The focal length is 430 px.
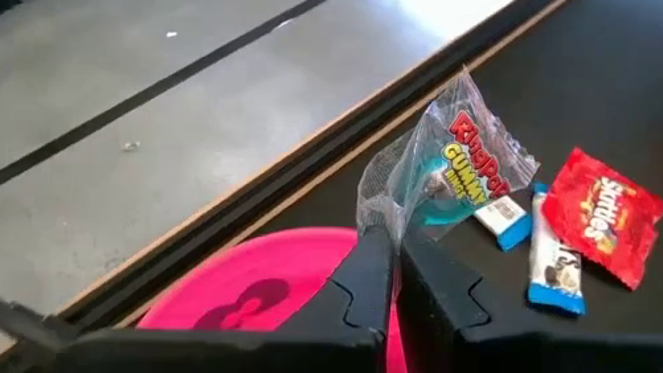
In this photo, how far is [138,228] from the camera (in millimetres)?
1299

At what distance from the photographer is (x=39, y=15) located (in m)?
2.000

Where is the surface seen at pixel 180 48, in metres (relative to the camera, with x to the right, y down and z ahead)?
(-0.640, -0.587, 1.796)

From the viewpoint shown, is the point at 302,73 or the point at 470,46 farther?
the point at 302,73

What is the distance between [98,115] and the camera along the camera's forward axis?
1.590m

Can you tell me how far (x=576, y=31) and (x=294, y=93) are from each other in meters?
1.249

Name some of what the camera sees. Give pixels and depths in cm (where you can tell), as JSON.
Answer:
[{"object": "clear gummy packet", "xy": [449, 168]}, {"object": "pink cup", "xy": [260, 294], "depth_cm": 18.3}]

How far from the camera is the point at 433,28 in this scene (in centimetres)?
178.3

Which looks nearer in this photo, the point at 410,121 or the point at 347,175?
the point at 347,175

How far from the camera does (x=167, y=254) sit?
11.82 inches

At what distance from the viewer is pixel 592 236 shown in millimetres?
285

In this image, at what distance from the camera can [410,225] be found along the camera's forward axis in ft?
0.336

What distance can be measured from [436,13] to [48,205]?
5.450ft

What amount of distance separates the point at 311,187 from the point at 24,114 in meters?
1.748

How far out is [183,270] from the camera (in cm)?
29.7

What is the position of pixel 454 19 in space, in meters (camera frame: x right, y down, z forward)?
(0.533, -0.725, 1.819)

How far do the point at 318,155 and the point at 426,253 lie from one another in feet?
0.842

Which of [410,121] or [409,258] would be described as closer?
[409,258]
